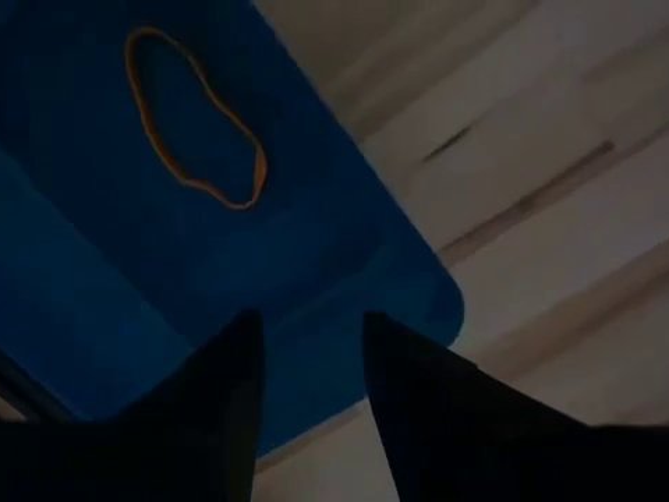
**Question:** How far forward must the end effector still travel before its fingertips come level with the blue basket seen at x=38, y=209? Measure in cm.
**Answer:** About 8.8 centimeters, forward only.

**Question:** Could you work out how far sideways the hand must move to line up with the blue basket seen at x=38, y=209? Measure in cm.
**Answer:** My estimate is 11.2 centimeters to the left.

